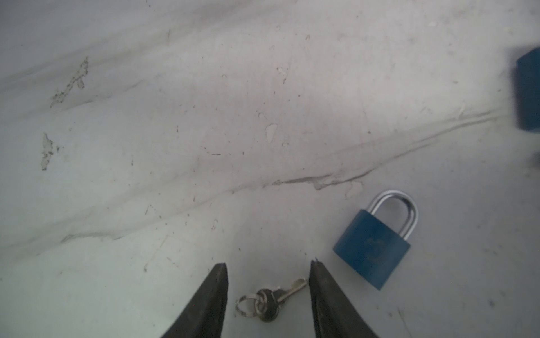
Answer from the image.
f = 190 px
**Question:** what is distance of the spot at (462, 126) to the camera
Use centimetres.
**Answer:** about 9.7 cm

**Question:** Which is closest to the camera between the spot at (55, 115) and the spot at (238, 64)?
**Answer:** the spot at (238, 64)

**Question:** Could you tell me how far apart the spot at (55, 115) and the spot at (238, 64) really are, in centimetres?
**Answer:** about 15.4 cm

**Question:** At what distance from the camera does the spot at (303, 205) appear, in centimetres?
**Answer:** about 10.5 cm

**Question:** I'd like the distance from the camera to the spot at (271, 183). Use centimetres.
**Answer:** about 11.1 cm

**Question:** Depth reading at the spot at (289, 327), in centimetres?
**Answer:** about 9.8 cm

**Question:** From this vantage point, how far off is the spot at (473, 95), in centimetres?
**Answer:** about 9.8 cm

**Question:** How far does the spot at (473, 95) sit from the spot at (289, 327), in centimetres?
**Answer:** about 14.7 cm

